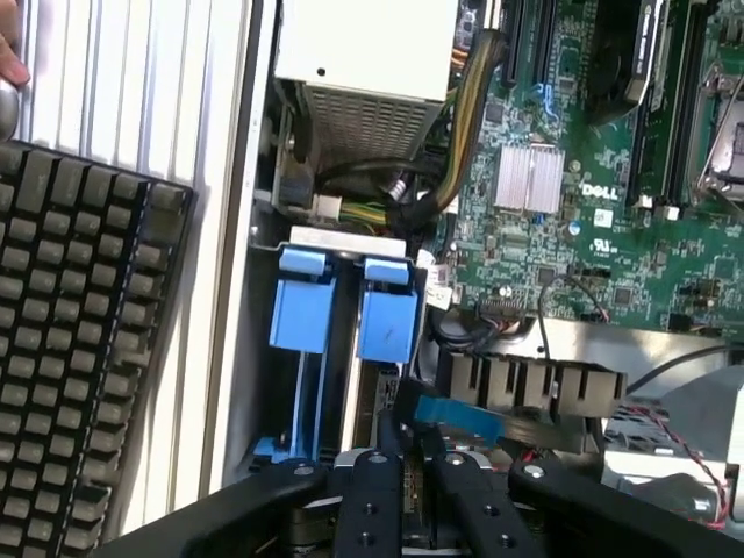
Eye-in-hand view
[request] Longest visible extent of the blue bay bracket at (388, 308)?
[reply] 0.039m
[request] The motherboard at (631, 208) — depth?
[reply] 0.323m
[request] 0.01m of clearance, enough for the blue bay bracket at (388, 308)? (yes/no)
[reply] no
